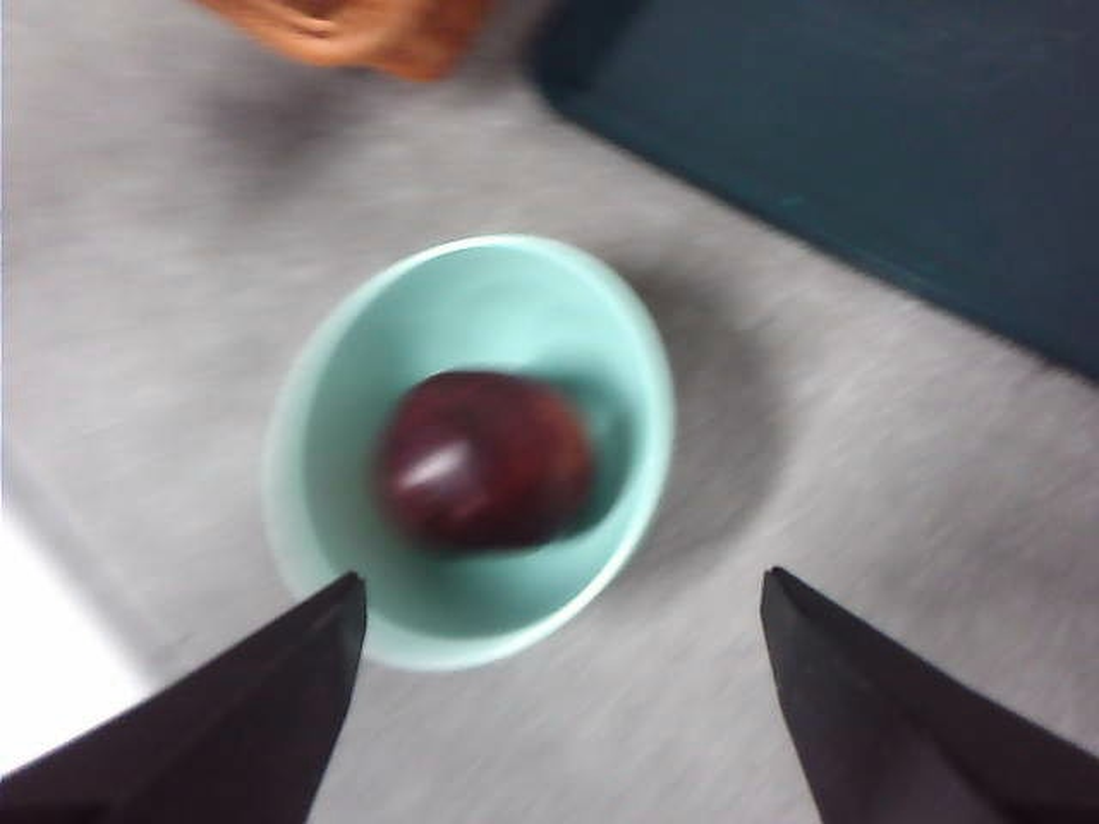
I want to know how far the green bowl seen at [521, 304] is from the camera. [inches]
9.9 in
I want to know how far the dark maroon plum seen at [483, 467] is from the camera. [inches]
8.3 in
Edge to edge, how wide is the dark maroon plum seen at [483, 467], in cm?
6.4 cm
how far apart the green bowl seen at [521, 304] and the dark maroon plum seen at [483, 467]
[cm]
6.5 cm
